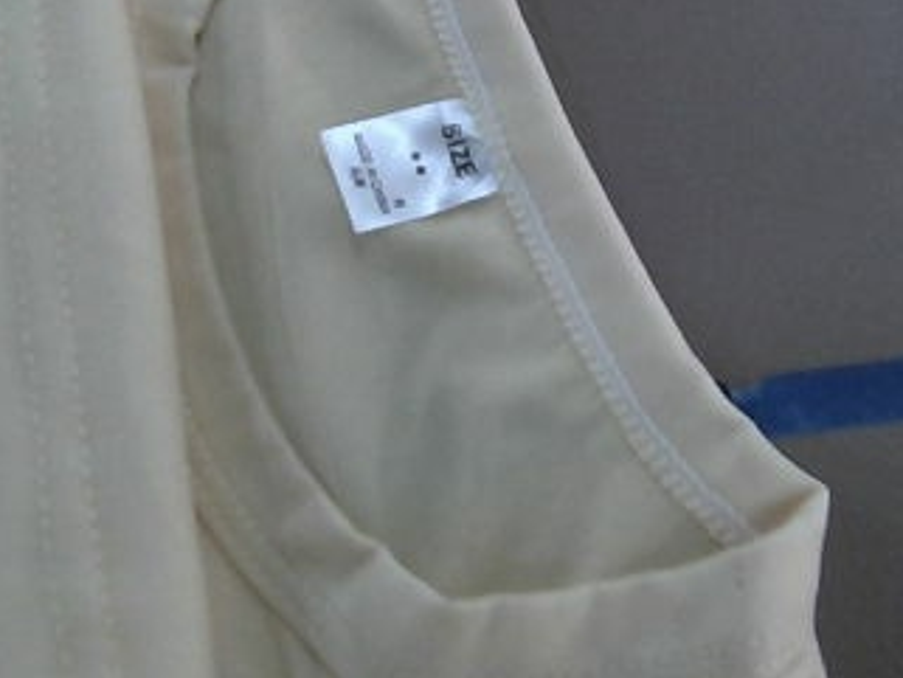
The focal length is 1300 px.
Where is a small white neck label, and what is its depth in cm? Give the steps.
Location: (412, 164)
Edges: (339, 185), (480, 138)
Apparent size = √((480 − 339)² + (185 − 138)²) = 149 px
Physical size ≈ 2.5 cm
Distance = focal length × physical size ÷ apparent size = 1300 × 2.5 ÷ 149 = 21.8 cm
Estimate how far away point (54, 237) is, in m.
0.219
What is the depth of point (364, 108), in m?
0.231
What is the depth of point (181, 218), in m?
0.230
